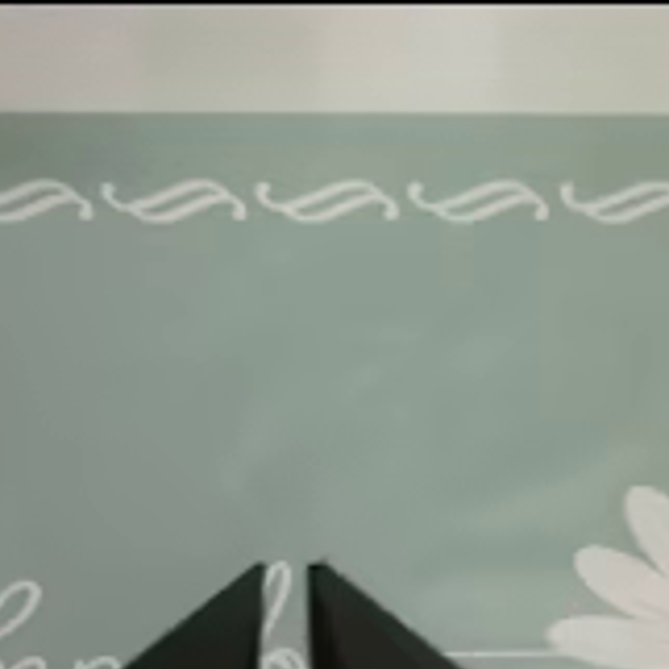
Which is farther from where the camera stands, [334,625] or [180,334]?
[180,334]

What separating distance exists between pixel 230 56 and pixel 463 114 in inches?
2.23

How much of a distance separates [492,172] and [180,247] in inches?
3.07

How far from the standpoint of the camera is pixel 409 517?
0.836 feet

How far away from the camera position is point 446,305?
244 mm

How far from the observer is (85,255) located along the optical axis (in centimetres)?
23.1

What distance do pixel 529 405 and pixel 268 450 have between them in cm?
7.0

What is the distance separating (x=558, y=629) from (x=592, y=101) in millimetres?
142

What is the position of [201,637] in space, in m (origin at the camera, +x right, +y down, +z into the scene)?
(-0.021, 0.049, 0.149)

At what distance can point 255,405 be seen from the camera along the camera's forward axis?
0.244 metres

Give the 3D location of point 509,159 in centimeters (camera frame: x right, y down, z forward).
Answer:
(4.2, -4.2, 23.7)

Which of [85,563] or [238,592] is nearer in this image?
[238,592]

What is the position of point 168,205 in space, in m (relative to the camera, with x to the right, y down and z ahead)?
(-0.040, -0.031, 0.231)

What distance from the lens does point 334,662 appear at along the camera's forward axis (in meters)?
0.159

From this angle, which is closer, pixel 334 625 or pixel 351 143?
pixel 334 625

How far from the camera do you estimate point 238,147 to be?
230mm

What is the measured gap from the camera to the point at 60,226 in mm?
229

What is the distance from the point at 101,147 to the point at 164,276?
34 millimetres

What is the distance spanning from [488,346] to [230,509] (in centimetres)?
7.9

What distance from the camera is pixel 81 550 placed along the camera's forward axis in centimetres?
24.8

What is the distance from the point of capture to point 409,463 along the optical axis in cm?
25.2
